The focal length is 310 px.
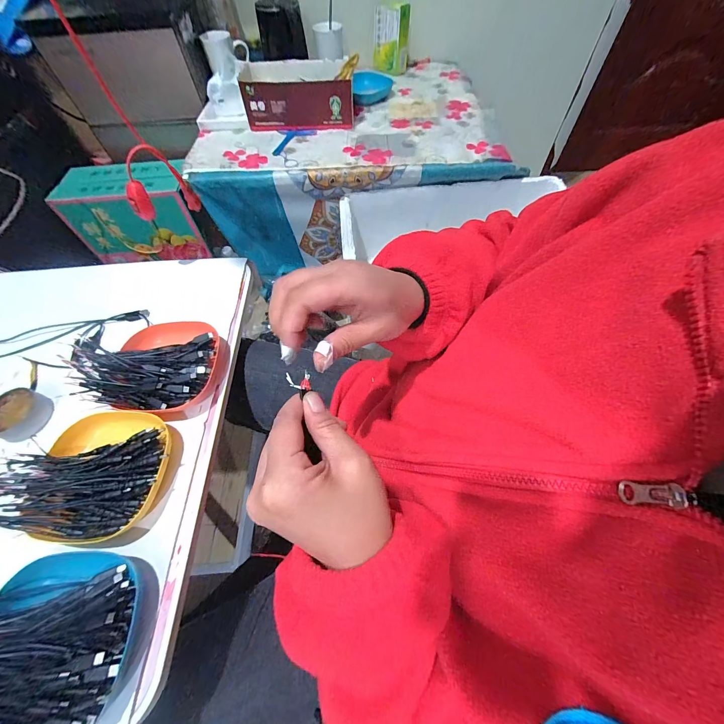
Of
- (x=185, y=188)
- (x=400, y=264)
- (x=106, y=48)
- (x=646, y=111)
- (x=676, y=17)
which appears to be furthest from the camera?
(x=646, y=111)

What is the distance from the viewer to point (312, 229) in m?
0.805

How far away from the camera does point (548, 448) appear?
189 millimetres

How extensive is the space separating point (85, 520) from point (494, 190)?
929mm

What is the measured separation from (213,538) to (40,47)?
116.6cm

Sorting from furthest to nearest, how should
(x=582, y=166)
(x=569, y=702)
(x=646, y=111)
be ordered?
(x=582, y=166)
(x=646, y=111)
(x=569, y=702)

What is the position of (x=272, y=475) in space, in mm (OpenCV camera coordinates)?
(-48, 61, 166)

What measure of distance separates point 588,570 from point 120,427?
0.468m

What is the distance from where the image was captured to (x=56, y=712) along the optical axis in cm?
23.8

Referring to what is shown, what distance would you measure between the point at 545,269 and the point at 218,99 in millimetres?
879

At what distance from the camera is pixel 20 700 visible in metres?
0.244

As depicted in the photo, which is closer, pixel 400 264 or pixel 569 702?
pixel 569 702

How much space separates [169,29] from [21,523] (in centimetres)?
94.1

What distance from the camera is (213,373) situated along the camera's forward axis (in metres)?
0.426

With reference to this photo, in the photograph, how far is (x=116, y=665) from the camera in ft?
0.856

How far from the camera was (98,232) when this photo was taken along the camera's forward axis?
828mm

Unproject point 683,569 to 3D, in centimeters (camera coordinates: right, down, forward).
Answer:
(13.5, 8.7, 13.0)

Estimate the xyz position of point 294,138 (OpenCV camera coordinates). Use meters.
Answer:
(-0.157, -0.525, 0.727)

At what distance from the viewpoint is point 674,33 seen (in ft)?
3.587

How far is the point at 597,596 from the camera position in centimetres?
14.6

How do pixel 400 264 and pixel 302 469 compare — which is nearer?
pixel 302 469

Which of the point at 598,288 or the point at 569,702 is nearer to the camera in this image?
the point at 569,702

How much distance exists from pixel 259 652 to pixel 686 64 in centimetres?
218.9
